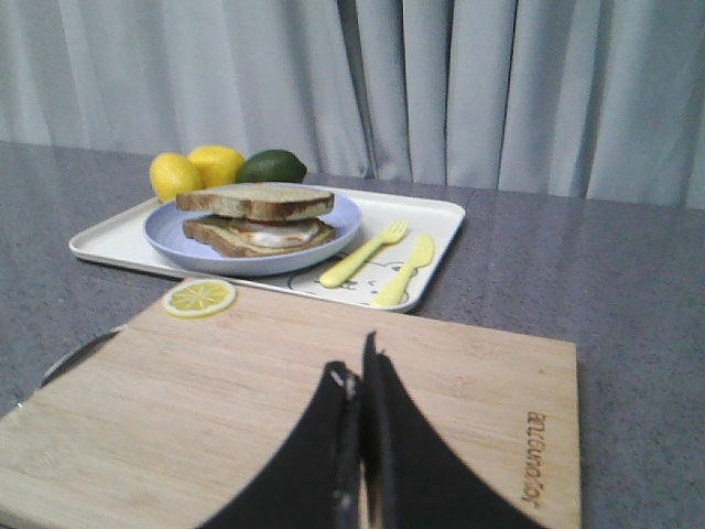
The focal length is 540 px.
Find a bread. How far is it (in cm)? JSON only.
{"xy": [268, 203], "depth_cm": 49.6}
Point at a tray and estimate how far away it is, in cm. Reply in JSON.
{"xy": [116, 241], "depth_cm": 58.6}
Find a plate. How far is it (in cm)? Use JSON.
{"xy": [165, 236], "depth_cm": 56.0}
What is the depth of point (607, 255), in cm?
55.9
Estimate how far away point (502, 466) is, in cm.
29.2
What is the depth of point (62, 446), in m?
0.31
